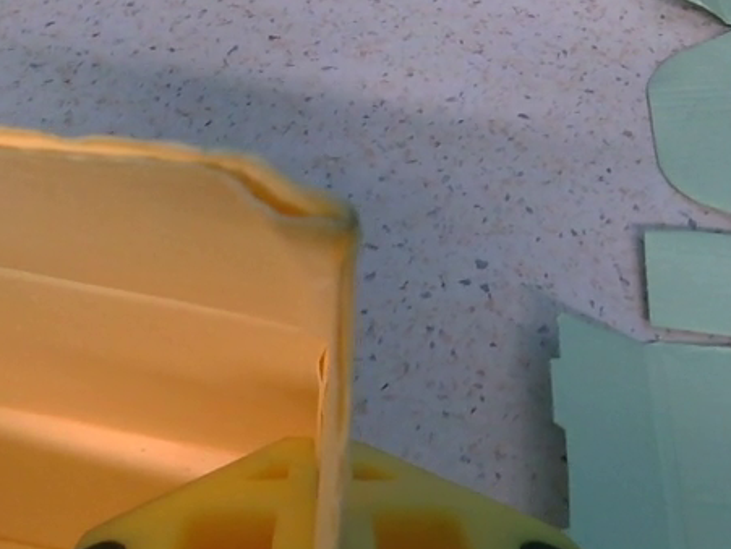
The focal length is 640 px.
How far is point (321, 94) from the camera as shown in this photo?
0.254 meters

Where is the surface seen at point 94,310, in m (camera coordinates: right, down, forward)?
(-0.051, 0.007, 0.116)

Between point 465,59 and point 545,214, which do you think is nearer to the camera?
point 545,214

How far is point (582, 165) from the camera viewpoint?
0.243m

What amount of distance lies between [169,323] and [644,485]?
14.7 cm

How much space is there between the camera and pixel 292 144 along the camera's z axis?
242 mm

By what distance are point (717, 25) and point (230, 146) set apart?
0.706 ft

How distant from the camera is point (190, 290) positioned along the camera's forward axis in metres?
0.107

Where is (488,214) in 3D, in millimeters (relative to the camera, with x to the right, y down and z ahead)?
(44, -22, 232)

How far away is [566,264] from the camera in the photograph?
8.82 inches

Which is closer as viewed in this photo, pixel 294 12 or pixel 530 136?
pixel 530 136

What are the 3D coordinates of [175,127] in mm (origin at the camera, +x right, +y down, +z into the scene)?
(-75, -58, 244)

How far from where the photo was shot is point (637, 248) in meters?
0.228

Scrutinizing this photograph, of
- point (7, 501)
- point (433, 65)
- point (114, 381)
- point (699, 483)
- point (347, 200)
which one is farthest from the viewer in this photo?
point (433, 65)

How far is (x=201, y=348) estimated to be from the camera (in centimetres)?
12.1

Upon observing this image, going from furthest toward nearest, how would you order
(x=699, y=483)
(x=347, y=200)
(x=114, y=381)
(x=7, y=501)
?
(x=347, y=200)
(x=699, y=483)
(x=7, y=501)
(x=114, y=381)

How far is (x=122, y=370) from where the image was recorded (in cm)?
13.2

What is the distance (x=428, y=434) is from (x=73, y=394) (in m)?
0.103

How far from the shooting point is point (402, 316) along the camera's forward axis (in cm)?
21.3

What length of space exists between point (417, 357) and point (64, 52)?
19.8 cm

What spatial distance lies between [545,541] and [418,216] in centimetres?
17.1

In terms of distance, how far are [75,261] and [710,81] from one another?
9.95 inches

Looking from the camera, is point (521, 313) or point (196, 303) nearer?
point (196, 303)
